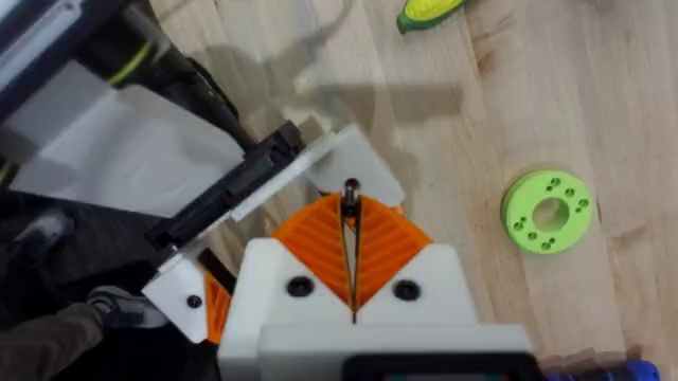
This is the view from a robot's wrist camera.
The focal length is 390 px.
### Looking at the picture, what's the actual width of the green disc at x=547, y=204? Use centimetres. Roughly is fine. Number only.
9

